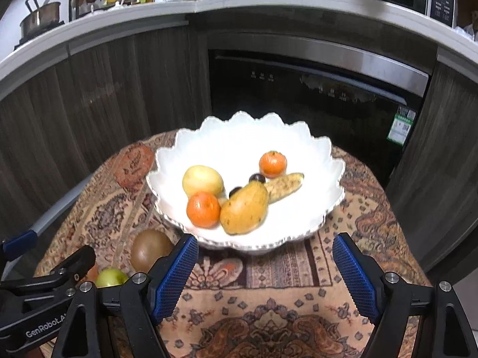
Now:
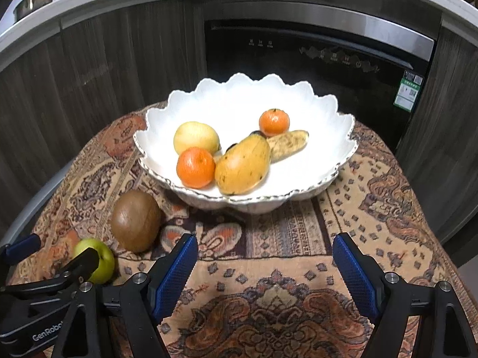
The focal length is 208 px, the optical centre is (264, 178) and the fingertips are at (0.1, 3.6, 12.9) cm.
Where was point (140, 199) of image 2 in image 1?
[156, 239]
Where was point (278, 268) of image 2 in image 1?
[272, 297]
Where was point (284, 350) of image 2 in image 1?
out of view
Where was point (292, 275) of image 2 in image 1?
[284, 302]
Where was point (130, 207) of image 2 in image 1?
[148, 246]
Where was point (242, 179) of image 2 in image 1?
[243, 222]
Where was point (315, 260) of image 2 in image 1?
[304, 291]
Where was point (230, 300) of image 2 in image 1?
[233, 321]
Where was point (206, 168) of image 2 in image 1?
[212, 212]
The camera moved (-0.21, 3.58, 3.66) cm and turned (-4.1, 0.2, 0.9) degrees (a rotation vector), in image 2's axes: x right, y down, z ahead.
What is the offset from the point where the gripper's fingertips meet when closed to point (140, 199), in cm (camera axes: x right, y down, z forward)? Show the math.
In image 1: (156, 239)
Lens distortion: too large to triangulate
Estimated depth ≈ 17.6 cm
Right of the camera ≈ -12.1 cm
Down from the camera ≈ 2.1 cm
From the fingertips = (right, down, depth) - fingertips = (-12.1, 2.1, 17.6) - (0.1, 3.6, 12.9) = (-12.2, -1.5, 4.7) cm
Between the fingers? no
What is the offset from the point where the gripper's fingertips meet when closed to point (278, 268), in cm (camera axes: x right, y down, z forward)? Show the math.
In image 1: (272, 297)
Lens distortion: too large to triangulate
Estimated depth ≈ 18.5 cm
Right of the camera ≈ 1.3 cm
Down from the camera ≈ 8.6 cm
From the fingertips = (right, down, depth) - fingertips = (1.3, 8.6, 18.5) - (0.1, 3.6, 12.9) = (1.2, 5.0, 5.6) cm
Between the fingers? no
